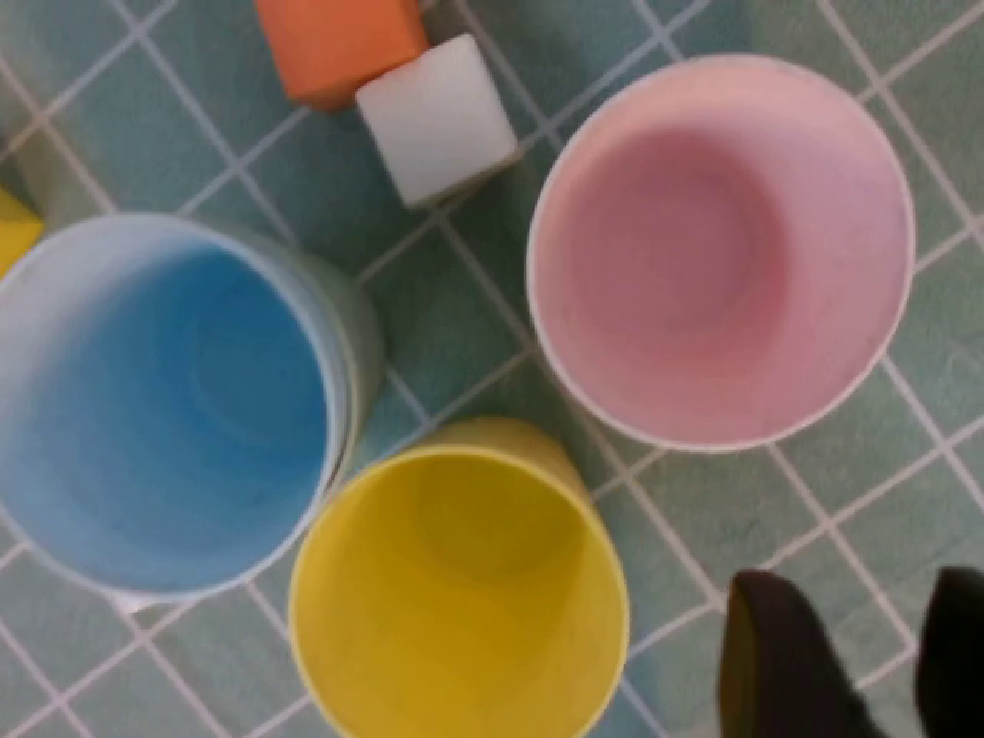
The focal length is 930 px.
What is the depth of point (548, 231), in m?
0.212
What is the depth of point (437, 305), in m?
0.271
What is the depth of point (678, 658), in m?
0.281
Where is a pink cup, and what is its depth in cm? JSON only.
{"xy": [721, 248], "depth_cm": 25.7}
